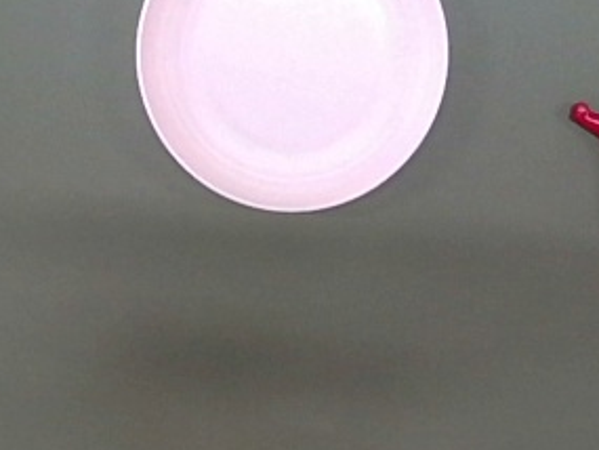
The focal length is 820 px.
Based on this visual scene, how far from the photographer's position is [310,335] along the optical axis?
1.898ft

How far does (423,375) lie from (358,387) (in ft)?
0.156

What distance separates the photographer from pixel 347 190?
1.768 ft

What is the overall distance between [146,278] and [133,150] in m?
0.090

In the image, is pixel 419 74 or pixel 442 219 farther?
pixel 442 219

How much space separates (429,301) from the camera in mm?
575

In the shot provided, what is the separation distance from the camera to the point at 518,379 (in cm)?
58.7

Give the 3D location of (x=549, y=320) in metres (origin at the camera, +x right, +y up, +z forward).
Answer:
(0.176, -0.068, 0.579)

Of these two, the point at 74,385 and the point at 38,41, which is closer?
the point at 38,41

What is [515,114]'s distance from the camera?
1.805 feet

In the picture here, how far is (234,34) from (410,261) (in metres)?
0.195

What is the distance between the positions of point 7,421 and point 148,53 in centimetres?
28.9

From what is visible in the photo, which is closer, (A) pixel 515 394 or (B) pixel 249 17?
(B) pixel 249 17

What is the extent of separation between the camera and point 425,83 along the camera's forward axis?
0.526 m

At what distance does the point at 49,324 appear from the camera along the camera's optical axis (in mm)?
574

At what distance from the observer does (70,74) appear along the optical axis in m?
0.540

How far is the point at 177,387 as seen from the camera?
585mm

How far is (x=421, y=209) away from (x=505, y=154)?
6.7 centimetres

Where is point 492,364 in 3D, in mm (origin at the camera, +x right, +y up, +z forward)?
(138, -100, 584)

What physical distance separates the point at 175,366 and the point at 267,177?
0.507 feet

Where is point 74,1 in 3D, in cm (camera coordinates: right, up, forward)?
(-14.8, 14.7, 53.1)
